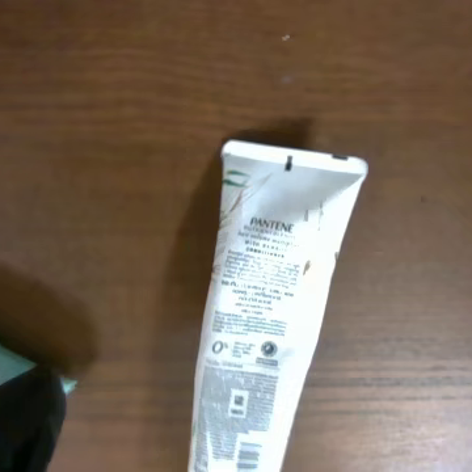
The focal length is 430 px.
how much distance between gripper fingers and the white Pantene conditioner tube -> 11.4 cm.
